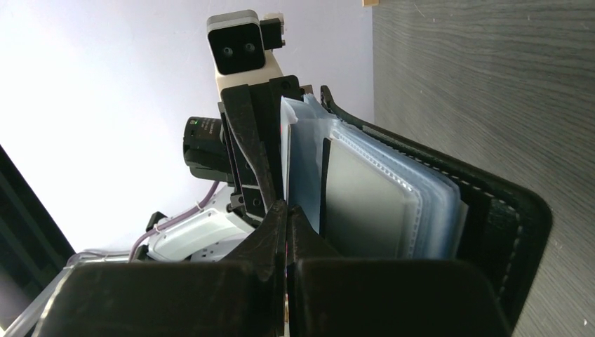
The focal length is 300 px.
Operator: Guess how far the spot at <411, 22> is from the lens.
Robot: 320 millimetres.
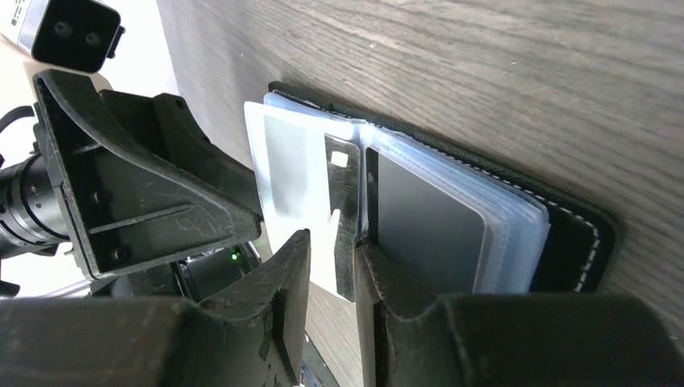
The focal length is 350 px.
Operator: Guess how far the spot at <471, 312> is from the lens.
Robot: 33 millimetres.
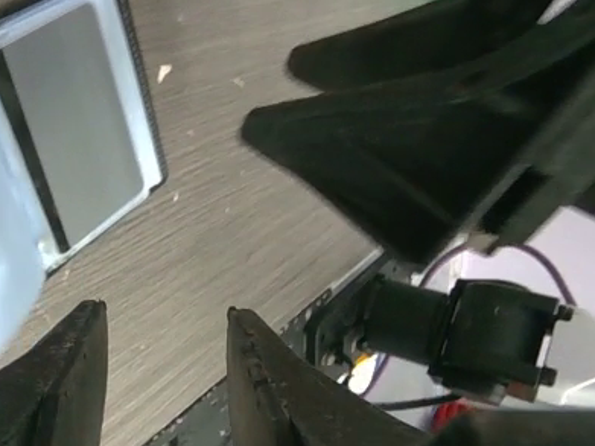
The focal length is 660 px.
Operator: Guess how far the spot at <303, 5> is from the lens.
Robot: 406 millimetres.
